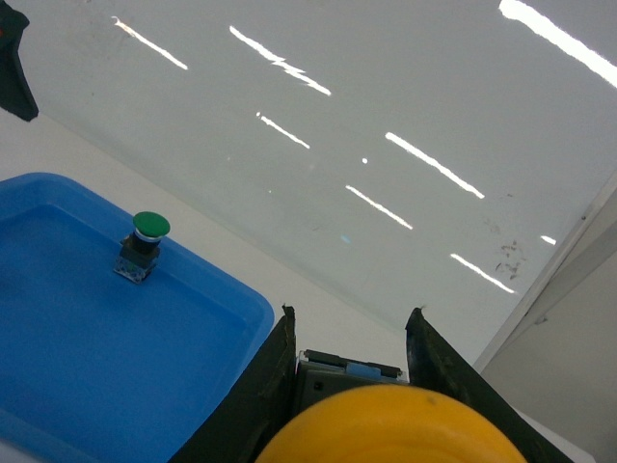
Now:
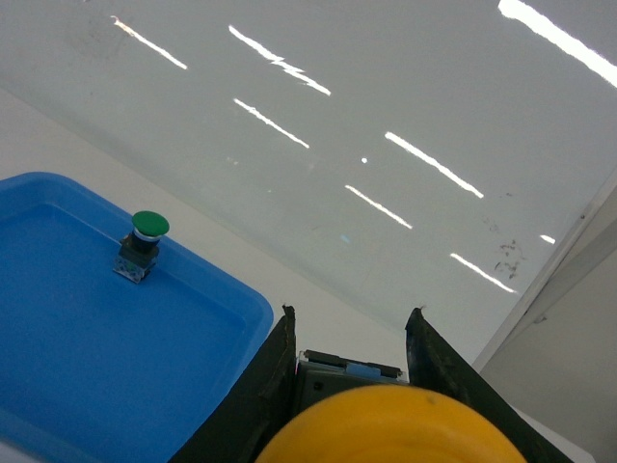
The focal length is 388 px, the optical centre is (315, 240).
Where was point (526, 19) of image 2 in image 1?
[527, 20]
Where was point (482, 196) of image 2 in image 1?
[483, 197]
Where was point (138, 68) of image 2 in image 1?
[139, 68]
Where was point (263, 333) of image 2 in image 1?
[263, 333]
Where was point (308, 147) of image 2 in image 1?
[309, 147]
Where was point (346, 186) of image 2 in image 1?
[347, 187]
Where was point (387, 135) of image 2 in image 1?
[387, 136]
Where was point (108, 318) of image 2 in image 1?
[109, 319]
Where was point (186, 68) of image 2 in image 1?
[187, 68]
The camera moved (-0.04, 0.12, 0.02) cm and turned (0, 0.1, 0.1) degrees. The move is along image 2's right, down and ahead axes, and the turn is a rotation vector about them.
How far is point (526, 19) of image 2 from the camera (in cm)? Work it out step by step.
In image 1: (527, 20)
Lens distortion: small
With the camera's turn undone = (527, 20) rotated by (0, -0.1, -0.1) degrees = (526, 20)
Disparity in y = 20 − 19 = 1 px, too small to triangulate
Estimated depth ≈ 55.3 cm
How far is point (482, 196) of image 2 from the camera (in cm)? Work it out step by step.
In image 1: (483, 197)
Lens distortion: small
With the camera's turn undone = (483, 197) rotated by (0, -0.1, -0.1) degrees = (482, 197)
Disparity in y = 197 − 196 = 1 px, too small to triangulate
Estimated depth ≈ 61.9 cm
